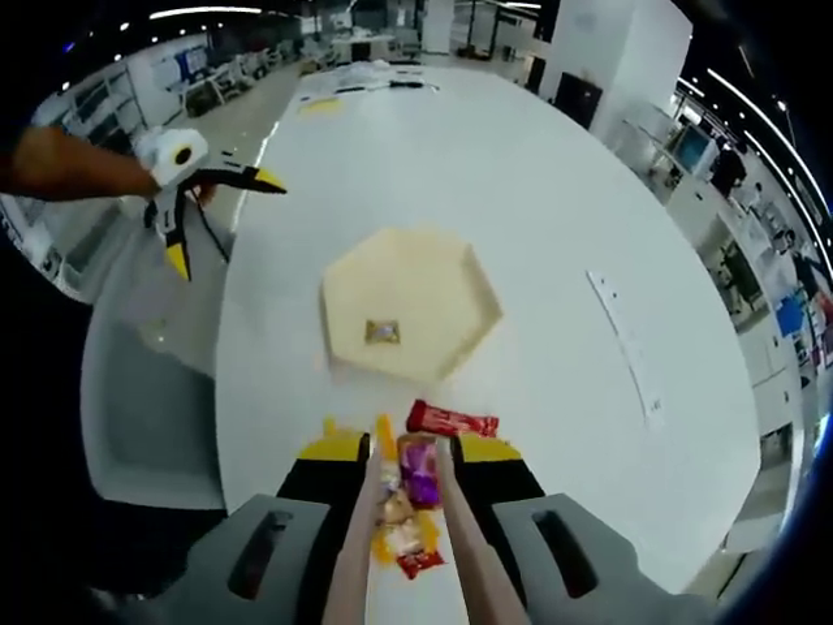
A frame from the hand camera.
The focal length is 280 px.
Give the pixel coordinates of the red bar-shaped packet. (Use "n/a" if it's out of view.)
x=453, y=421
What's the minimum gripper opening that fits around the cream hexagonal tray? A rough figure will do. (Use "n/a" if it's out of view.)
8 inches.
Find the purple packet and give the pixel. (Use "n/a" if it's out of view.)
x=419, y=472
